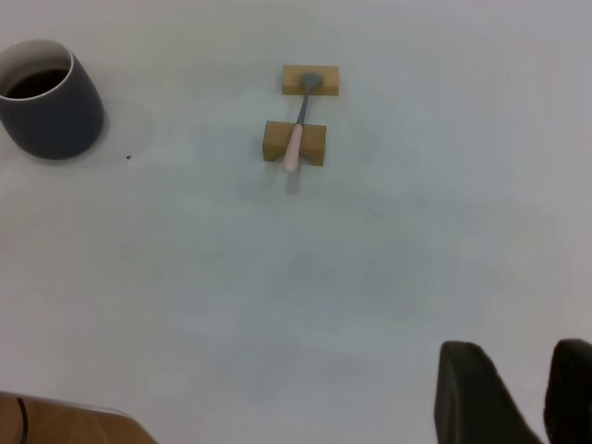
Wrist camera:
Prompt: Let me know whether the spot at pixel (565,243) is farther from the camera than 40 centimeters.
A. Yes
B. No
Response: A. Yes

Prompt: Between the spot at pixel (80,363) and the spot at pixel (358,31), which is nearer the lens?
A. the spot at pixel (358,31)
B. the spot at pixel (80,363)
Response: B. the spot at pixel (80,363)

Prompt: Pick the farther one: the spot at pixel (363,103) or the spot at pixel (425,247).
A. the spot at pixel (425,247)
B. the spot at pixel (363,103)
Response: B. the spot at pixel (363,103)

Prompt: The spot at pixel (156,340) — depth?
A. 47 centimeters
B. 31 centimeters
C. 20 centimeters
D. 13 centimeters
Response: A. 47 centimeters

